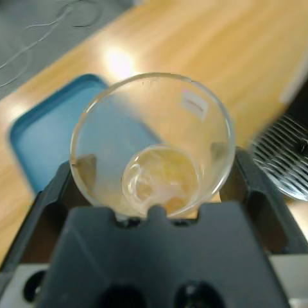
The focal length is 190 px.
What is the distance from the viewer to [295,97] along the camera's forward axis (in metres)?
0.19

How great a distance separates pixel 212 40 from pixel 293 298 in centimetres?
34.5

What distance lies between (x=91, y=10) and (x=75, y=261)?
2159 mm

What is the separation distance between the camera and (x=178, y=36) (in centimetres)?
32.4

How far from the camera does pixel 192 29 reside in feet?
1.07

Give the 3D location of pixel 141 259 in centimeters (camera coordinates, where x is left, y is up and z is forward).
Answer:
(0.3, -2.5, 4.4)

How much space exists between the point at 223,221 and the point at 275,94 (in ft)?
0.86

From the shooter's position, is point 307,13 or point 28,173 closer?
point 28,173

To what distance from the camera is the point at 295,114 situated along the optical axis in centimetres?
20.6

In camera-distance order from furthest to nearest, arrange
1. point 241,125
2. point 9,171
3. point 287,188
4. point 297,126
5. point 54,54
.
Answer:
point 54,54, point 9,171, point 241,125, point 297,126, point 287,188

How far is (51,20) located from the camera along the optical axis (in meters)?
1.75

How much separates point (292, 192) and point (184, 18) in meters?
0.32

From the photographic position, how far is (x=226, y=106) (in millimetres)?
258

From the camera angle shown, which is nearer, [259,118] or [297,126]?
[297,126]

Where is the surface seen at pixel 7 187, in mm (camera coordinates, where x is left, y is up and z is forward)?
(200, -45, 257)

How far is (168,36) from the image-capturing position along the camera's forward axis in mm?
326

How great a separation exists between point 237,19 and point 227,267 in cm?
38.7

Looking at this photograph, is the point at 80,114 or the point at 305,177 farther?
the point at 80,114

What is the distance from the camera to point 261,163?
0.20 meters

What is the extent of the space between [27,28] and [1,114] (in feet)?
6.61

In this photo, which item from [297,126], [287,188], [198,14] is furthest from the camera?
[198,14]

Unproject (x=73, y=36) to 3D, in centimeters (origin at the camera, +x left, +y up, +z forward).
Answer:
(65.6, 95.6, 160.8)

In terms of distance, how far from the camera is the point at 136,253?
46 mm
